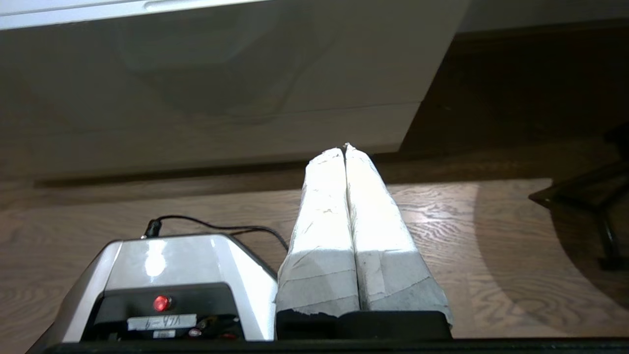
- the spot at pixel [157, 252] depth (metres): 0.61
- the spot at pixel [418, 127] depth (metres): 0.90
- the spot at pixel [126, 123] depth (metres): 0.62
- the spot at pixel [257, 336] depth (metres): 0.54
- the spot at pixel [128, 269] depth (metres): 0.61
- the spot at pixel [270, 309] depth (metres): 0.57
